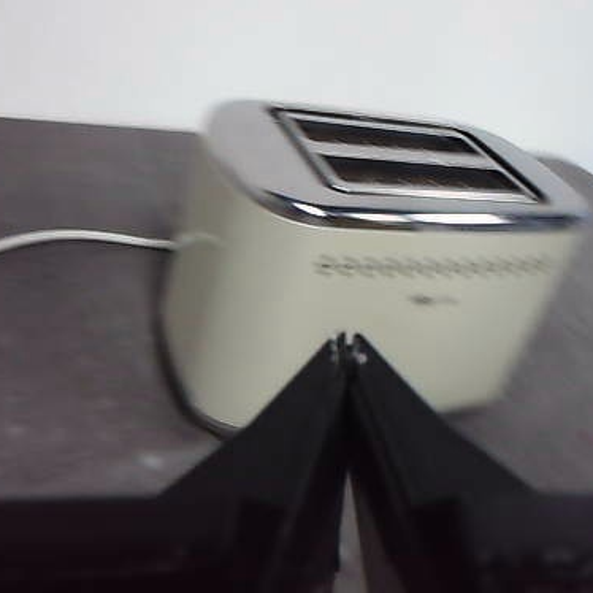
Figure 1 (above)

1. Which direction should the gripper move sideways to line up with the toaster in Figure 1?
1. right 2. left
1
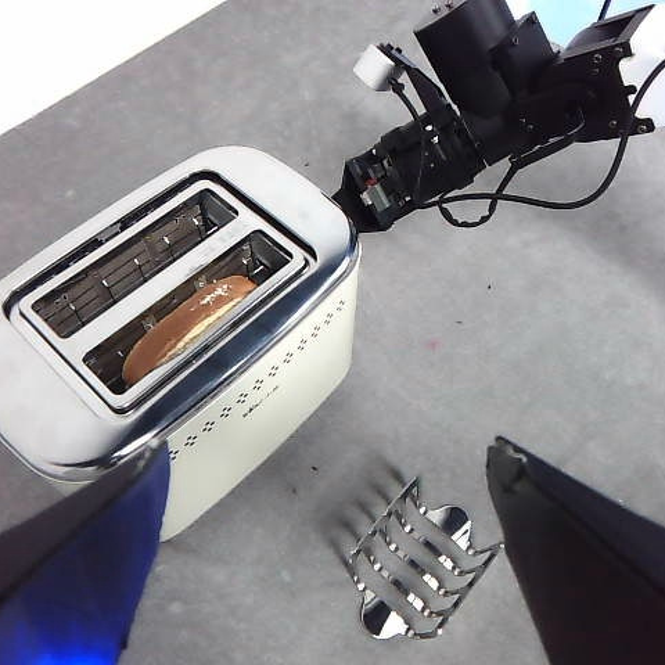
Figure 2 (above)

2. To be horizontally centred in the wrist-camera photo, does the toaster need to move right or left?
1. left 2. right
2
